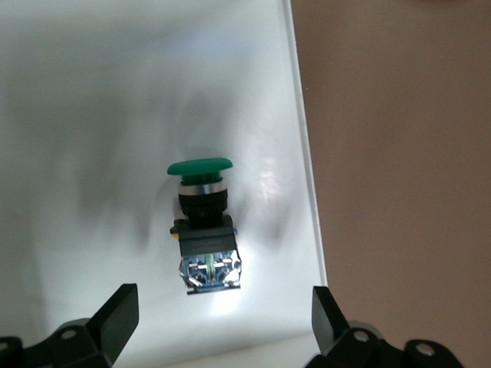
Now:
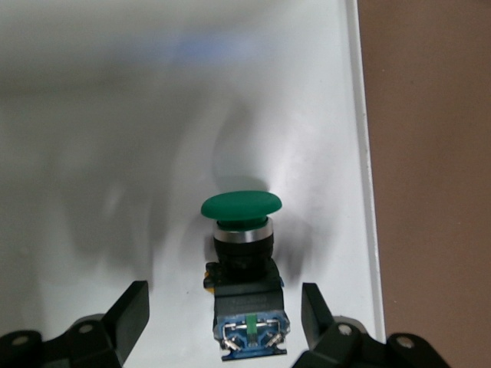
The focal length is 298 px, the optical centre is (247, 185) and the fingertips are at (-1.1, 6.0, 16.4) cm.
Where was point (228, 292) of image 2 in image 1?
[190, 236]
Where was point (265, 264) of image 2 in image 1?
[221, 215]
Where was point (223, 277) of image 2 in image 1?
[187, 227]
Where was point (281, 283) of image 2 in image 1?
[234, 230]
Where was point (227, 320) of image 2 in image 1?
[190, 259]
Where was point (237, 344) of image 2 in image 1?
[199, 281]
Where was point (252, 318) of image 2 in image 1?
[210, 258]
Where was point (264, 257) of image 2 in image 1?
[218, 207]
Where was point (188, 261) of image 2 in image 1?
[160, 218]
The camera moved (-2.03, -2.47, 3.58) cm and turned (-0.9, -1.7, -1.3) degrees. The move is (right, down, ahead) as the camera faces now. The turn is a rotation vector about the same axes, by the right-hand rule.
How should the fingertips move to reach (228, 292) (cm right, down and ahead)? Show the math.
Match in image 1: (190, 236)
Lens distortion: small
Without the rotation = (190, 236) rotated by (0.9, 1.7, 1.3) degrees = (198, 230)
Disparity in y = 230 − 292 = -62 px
Pixels from centre = 230 − 185 = 45 px
Depth = (focal length × move down − pixels from centre × move ahead) / disparity = (298 × (-2.47) − 45 × 3.58) / (-62) = (-736.06 − 161.1) / (-62) = -897.16 / (-62) = 14.5 cm
Right of the camera = (x − centre x) × depth / focal length = (228 − 247) × 14.5 / 298 = -0.9 cm
Down from the camera = (y − centre y) × depth / focal length = (292 − 185) × 14.5 / 298 = 5.2 cm
Offset = (right, down, depth) − fingertips = (-0.9, 5.2, 14.5) − (-1.1, 6.0, 16.4) = (0.2, -0.8, -1.9) cm
Is that point where the fingertips would close? yes
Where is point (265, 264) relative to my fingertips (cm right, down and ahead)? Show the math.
Match in image 1: (221, 215)
Lens distortion: small
Without the rotation = (221, 215) rotated by (0.9, 1.7, 1.3) degrees = (229, 210)
Disparity in y = 210 − 264 = -54 px
Pixels from centre = 210 − 185 = 25 px
Depth = (focal length × move down − pixels from centre × move ahead) / disparity = (298 × (-2.47) − 25 × 3.58) / (-54) = (-736.06 − 89.5) / (-54) = -825.56 / (-54) = 15.3 cm
Right of the camera = (x − centre x) × depth / focal length = (265 − 247) × 15.3 / 298 = 0.9 cm
Down from the camera = (y − centre y) × depth / focal length = (264 − 185) × 15.3 / 298 = 4.1 cm
Offset = (right, down, depth) − fingertips = (0.9, 4.1, 15.3) − (-1.1, 6.0, 16.4) = (2.0, -1.9, -1.1) cm
Is that point where the fingertips would close? no
